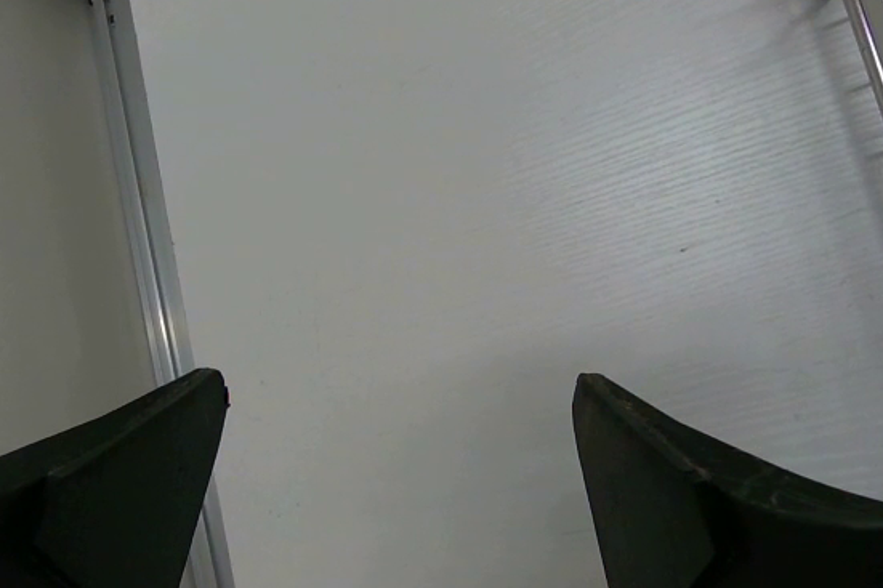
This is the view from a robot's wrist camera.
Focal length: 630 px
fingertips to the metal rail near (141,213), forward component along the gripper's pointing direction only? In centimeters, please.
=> Around 27.5cm
